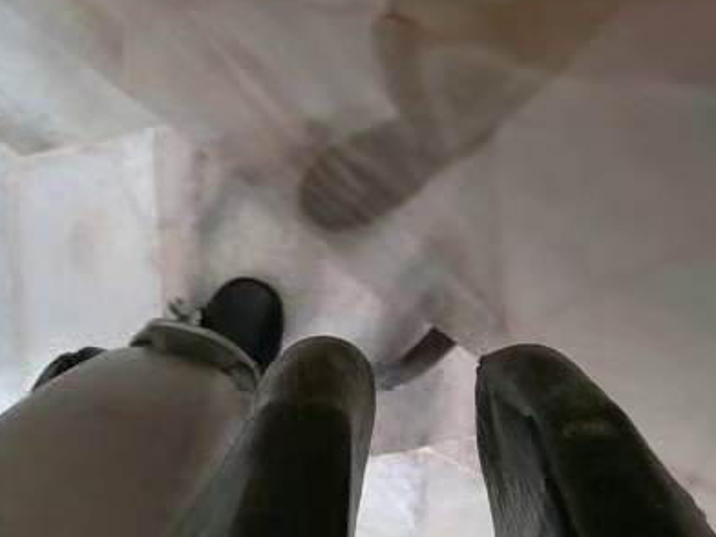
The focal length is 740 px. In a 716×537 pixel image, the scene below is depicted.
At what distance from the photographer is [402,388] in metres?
0.656

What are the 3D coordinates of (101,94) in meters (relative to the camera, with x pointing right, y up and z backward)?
(-0.214, 0.144, -0.629)

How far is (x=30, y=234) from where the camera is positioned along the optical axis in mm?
631

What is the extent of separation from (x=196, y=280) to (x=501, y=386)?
0.573m

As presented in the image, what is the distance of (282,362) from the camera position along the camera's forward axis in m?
0.092

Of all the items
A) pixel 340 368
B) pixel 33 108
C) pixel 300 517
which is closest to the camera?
pixel 300 517

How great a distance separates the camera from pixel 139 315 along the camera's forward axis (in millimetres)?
637

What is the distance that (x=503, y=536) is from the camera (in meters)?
0.091

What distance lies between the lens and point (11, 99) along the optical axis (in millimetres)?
627

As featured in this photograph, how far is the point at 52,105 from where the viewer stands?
2.061ft

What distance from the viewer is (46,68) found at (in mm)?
627

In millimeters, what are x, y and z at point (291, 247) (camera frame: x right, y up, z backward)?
(-58, 17, -641)

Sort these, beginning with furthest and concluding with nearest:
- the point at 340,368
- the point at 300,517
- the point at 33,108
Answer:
1. the point at 33,108
2. the point at 340,368
3. the point at 300,517

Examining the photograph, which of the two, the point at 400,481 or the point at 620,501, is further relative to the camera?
the point at 400,481

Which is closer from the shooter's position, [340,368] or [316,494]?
[316,494]

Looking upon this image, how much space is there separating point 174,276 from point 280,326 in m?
0.100

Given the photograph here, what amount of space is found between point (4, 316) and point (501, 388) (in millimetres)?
633

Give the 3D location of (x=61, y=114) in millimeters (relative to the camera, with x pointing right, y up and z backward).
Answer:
(-248, 128, -629)

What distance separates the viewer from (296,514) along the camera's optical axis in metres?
0.060

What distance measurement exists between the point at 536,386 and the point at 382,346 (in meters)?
0.572

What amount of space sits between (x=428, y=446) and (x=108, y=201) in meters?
0.351

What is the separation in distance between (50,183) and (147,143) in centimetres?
8.8
